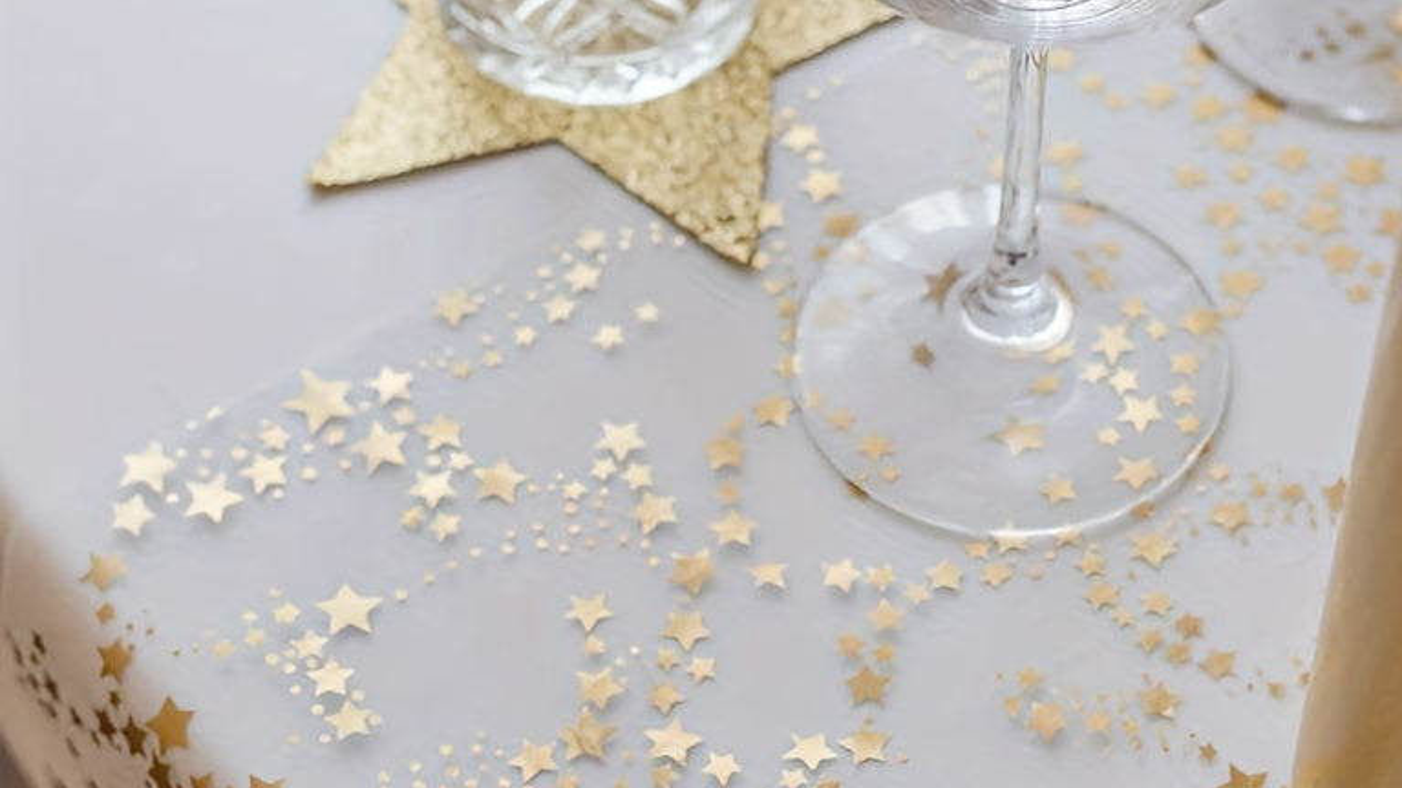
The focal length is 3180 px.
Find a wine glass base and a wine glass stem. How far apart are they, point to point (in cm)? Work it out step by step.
Wine glass base: pixel (1008, 394), depth ≈ 55.1 cm
Wine glass stem: pixel (1020, 227), depth ≈ 54.4 cm
Gap across the image ≈ 2.8 cm
Depth gap = 55.1 − 54.4 = 0.7 cm
Straight-line distance = √(gap across the image² + depth gap²) = √(2.8² + 0.7²) = 2.9 cm
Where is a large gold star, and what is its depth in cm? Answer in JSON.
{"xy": [624, 145], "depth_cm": 57.9}
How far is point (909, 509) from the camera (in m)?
0.53
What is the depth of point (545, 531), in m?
0.53
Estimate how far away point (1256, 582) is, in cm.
52.4
